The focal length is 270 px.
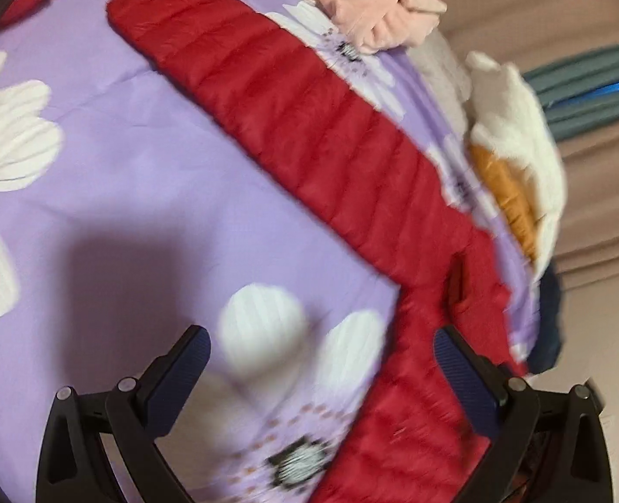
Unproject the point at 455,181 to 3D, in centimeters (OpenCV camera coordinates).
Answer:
(26.3, -12.8, 42.4)

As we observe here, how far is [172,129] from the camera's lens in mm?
140

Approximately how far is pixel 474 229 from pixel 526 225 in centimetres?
20.4

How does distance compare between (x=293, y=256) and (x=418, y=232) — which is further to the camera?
(x=418, y=232)

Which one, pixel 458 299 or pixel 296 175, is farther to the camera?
pixel 458 299

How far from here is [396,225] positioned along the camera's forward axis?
0.242 meters

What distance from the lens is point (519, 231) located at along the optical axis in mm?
431

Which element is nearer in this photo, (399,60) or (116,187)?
(116,187)

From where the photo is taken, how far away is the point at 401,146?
26.1 cm

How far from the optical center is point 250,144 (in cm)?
17.2

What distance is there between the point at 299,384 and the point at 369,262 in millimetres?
117

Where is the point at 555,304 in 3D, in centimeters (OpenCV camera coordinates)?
(67.0, 14.5, 49.4)

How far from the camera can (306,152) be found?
0.199 meters

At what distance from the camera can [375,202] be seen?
234 mm

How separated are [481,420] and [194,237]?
0.513 feet

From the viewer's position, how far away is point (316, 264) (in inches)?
7.60

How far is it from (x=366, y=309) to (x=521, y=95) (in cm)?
47.8
